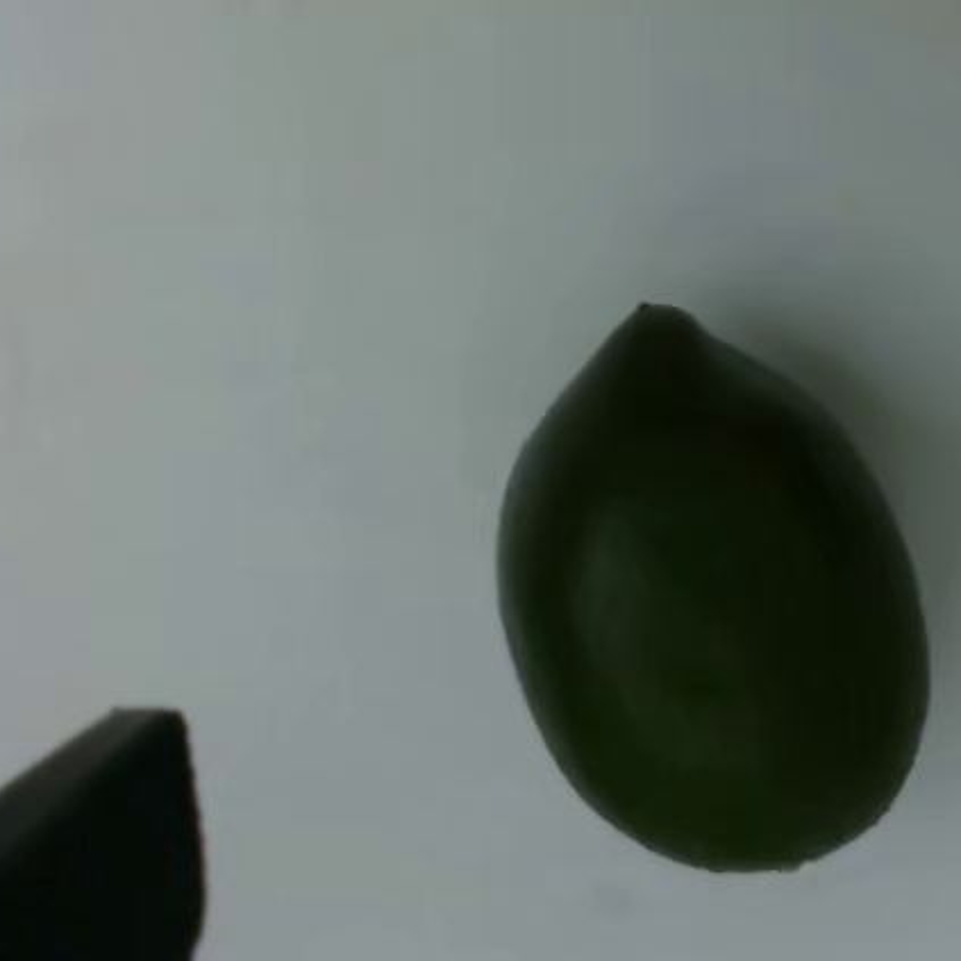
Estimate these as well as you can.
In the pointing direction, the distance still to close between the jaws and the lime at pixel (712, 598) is 0.052 m.
